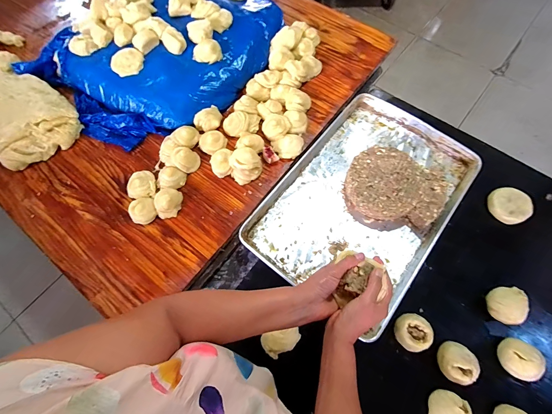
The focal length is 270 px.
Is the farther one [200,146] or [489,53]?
[489,53]

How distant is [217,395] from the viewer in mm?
283

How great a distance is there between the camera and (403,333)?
596 mm

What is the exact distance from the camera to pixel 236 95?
86.1 centimetres

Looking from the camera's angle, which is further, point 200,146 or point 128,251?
point 200,146

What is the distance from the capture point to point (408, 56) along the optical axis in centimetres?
194.1

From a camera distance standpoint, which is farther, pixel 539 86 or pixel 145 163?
pixel 539 86

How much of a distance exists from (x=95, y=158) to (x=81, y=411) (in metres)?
0.799

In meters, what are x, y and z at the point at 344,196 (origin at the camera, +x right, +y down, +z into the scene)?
(0.196, -0.031, 0.772)

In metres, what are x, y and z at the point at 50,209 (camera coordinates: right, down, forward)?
(-0.627, 0.006, 0.747)

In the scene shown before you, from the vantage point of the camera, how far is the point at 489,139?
1679 mm

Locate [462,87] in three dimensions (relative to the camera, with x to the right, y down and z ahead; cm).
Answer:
(126.4, -80.9, 182.0)

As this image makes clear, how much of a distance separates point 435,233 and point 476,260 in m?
0.225

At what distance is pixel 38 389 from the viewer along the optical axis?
0.570 ft

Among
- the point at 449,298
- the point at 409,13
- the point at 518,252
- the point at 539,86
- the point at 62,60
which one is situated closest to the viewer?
the point at 449,298

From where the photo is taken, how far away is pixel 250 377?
1.303ft

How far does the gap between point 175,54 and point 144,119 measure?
0.750ft

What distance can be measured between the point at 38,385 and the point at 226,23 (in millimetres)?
974

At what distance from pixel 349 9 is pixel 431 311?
7.620 feet

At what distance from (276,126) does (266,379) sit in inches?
24.25

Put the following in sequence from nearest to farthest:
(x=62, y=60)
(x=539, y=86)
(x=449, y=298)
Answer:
(x=449, y=298) < (x=62, y=60) < (x=539, y=86)

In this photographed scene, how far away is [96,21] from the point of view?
0.849 metres

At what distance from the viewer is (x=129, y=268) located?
0.677m
